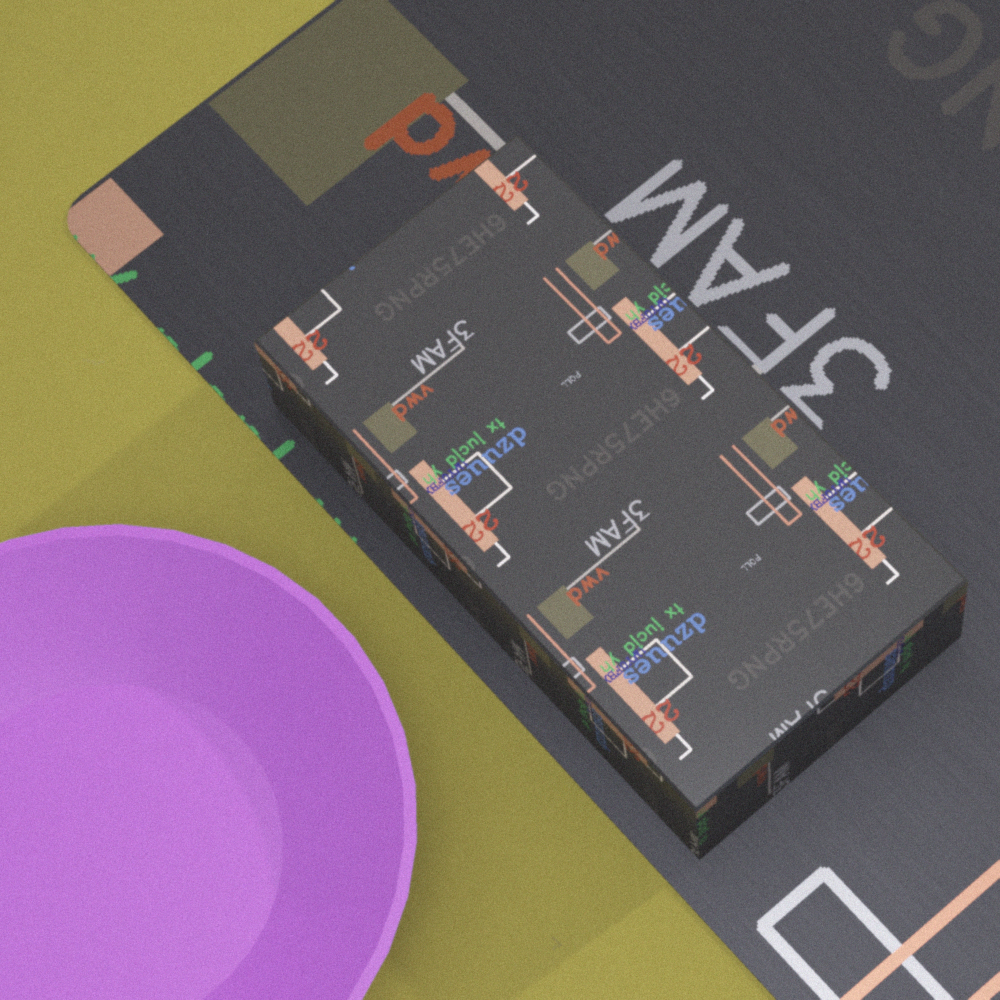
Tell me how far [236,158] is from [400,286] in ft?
0.29

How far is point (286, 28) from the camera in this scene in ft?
3.06

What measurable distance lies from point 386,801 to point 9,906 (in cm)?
9.8

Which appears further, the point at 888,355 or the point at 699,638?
the point at 888,355

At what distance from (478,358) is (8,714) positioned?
149 mm

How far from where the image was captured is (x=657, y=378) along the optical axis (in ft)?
2.75

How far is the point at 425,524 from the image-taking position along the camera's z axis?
82.9cm

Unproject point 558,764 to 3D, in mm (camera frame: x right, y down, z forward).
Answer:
(15, 66, 843)

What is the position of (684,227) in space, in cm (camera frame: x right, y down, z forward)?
(4.9, -7.2, 89.9)

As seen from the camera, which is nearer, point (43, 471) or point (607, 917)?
point (607, 917)

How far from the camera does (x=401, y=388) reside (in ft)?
2.77

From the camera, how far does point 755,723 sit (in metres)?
0.80

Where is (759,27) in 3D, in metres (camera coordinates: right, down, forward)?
(0.070, -0.128, 0.922)

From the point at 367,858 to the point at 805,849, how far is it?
107mm

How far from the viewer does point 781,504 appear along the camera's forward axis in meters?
0.82

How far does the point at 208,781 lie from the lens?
844 millimetres

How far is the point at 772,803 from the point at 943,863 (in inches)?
1.73

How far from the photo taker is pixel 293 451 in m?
0.88

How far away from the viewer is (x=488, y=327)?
848 millimetres

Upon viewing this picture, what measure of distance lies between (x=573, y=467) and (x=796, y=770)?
0.09m
